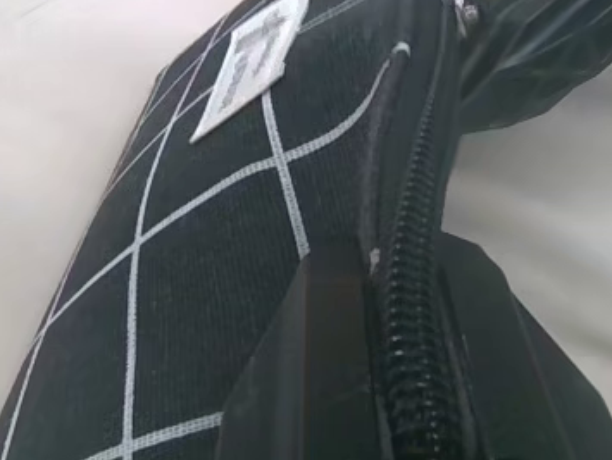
Q: Estimate the distance between the camera and point (437,435). (in cm)
A: About 6.0cm from the camera.
Q: Which is nearest the camera out of point (240,321) and point (278,66)?
A: Going with point (240,321).
Q: From this vantage point, how far off is point (143,279), in cm?
A: I'd estimate 13.0cm.
Q: How far does the camera sit from point (230,80), in cm?
A: Its depth is about 16.4cm.
Q: In this image, which is closer: point (49,207) or point (338,317)?
A: Should be point (338,317).
